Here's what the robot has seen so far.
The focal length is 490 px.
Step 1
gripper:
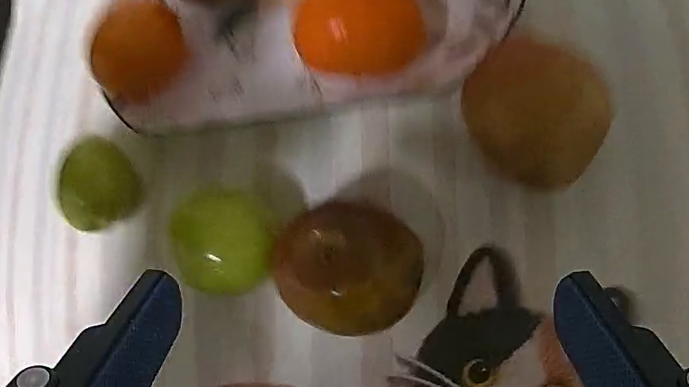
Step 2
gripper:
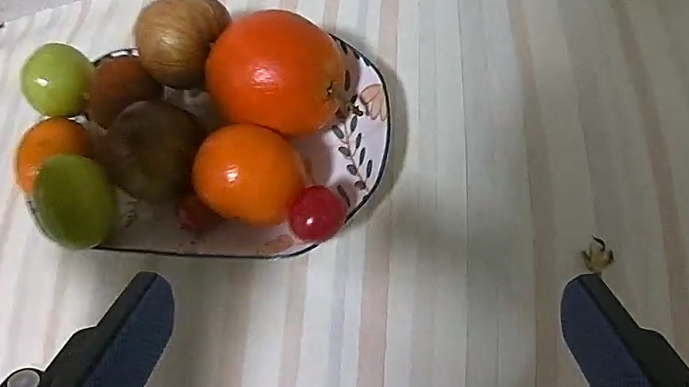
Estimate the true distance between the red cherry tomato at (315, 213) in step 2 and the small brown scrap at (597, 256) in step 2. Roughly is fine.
around 16 centimeters
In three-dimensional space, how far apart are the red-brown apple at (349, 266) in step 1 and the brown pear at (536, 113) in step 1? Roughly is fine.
around 10 centimeters
